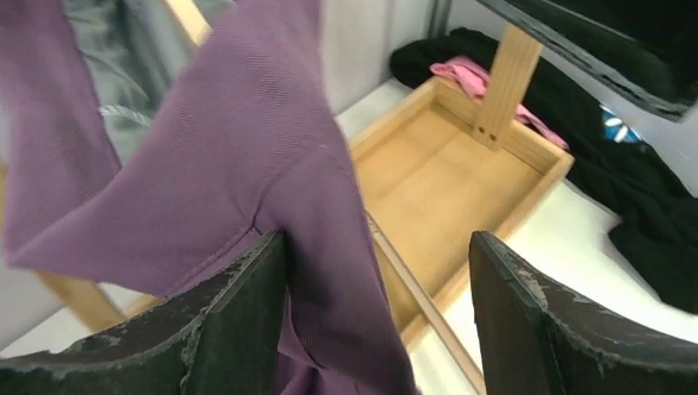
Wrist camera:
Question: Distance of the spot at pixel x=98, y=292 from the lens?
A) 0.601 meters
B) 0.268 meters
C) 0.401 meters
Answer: B) 0.268 meters

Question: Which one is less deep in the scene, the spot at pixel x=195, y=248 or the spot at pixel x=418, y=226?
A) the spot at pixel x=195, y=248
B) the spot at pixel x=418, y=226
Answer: A) the spot at pixel x=195, y=248

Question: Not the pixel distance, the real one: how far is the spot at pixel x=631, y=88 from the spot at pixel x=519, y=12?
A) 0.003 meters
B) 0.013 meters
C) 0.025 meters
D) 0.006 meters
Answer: C) 0.025 meters

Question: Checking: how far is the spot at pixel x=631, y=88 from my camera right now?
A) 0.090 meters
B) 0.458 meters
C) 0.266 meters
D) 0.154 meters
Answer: A) 0.090 meters

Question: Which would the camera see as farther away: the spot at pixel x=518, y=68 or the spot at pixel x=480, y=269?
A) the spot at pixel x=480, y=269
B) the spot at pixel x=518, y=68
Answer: B) the spot at pixel x=518, y=68

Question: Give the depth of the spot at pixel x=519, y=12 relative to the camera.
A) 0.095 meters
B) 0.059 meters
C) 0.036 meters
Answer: A) 0.095 meters

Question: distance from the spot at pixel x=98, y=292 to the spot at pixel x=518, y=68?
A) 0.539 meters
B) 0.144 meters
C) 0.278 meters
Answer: A) 0.539 meters

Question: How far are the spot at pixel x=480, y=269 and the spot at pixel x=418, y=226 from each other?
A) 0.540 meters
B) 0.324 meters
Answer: A) 0.540 meters

